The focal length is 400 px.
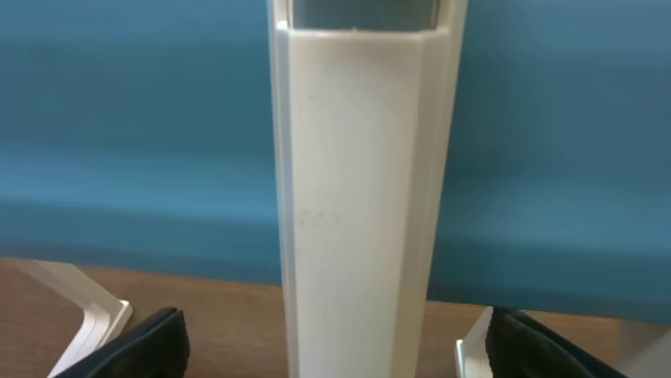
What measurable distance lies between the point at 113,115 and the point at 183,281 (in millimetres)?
309

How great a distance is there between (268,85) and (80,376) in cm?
6.2

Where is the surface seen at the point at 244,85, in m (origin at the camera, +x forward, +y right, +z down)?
(0.082, -0.019, -0.021)

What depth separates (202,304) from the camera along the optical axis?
346 mm

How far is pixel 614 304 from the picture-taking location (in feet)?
0.286

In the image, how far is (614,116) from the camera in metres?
0.074

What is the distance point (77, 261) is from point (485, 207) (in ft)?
0.334

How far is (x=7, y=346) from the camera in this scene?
317 mm

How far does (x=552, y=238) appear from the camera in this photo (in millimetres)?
85

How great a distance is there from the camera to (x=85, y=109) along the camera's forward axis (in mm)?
88

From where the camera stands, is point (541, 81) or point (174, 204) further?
point (174, 204)

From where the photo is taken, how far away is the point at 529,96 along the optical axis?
0.075m

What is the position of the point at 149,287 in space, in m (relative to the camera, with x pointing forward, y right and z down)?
(0.361, -0.169, 0.089)

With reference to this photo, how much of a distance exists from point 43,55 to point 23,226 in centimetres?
4.5

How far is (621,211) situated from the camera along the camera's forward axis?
0.081 meters
